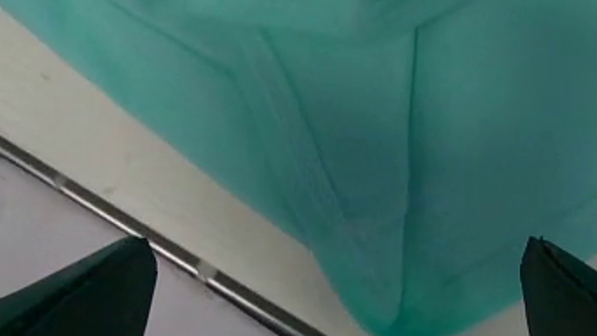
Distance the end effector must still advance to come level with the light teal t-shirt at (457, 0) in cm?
6.9
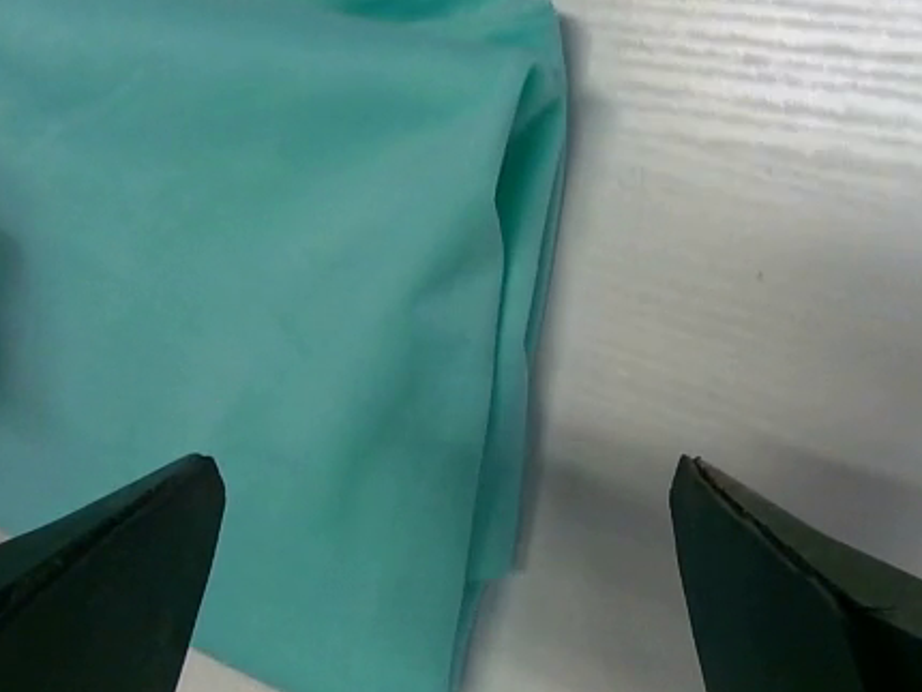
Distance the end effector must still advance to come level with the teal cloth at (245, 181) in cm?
11.9
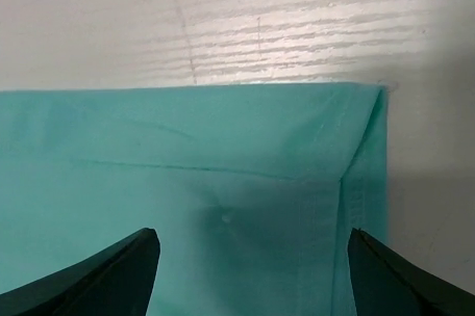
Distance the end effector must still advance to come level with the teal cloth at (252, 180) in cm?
3.4
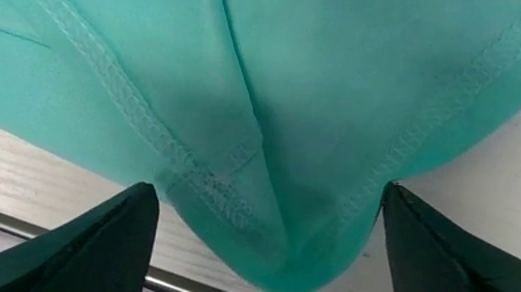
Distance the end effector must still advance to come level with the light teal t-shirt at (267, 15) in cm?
2.9
